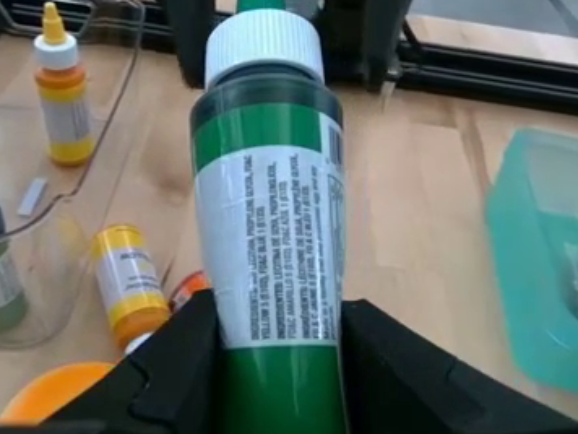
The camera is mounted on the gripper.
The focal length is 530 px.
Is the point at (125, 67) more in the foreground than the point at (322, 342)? no
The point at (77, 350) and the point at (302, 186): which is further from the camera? the point at (77, 350)
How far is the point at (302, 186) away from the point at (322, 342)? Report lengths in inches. 1.1 inches
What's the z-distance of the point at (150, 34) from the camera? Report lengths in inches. 21.0 inches
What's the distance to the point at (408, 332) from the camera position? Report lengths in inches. 3.4 inches
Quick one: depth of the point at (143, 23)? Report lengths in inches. 21.5 inches
